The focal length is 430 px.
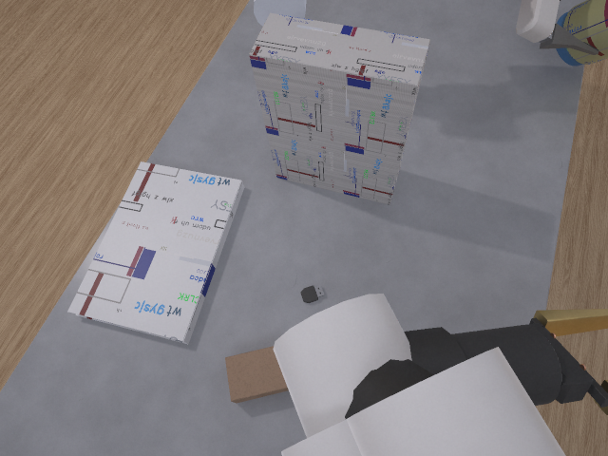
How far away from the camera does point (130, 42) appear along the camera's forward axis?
1912 mm

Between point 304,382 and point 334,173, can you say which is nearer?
point 304,382

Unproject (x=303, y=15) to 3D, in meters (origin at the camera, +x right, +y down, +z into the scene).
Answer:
(-0.001, -0.274, 0.557)

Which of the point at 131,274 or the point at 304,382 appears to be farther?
the point at 131,274

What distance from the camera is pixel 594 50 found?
0.584m

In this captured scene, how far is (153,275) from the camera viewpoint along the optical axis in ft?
1.796

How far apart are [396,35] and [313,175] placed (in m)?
0.216

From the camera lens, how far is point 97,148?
1.662 m

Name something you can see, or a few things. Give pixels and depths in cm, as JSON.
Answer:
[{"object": "jar", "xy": [587, 30], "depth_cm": 58.4}, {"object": "box", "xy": [337, 103], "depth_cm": 44.3}, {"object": "book", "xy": [160, 252], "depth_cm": 56.1}, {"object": "plug", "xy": [312, 294], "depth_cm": 53.5}]

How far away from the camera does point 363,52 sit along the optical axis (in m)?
0.411

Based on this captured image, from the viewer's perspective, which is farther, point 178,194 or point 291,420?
point 178,194

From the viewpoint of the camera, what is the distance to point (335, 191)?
603 millimetres

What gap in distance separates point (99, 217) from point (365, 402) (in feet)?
4.861

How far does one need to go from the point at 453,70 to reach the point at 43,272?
140.7cm

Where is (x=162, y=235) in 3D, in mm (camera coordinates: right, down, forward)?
(-187, 9, 572)

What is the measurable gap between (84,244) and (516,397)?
1532 millimetres

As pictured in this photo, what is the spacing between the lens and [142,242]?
1.866 feet

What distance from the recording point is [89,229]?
1508 millimetres
